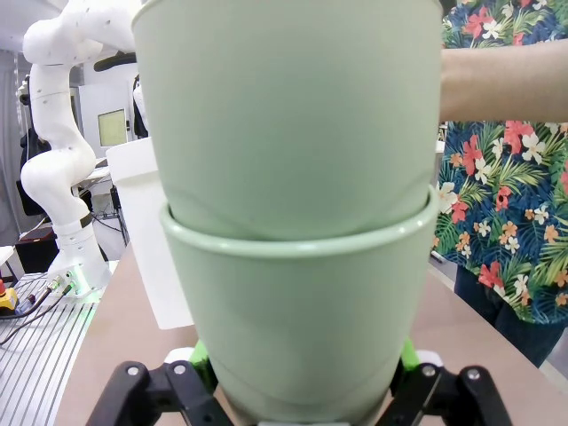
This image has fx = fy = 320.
3D dist point 93,388 to point 547,208 ... 642 mm
point 374,145 depth estimate ... 54 mm
sensor-to-point 206,216 distance ... 63 mm
nearest to cam (point 93,388|point 9,179) ... Point 93,388
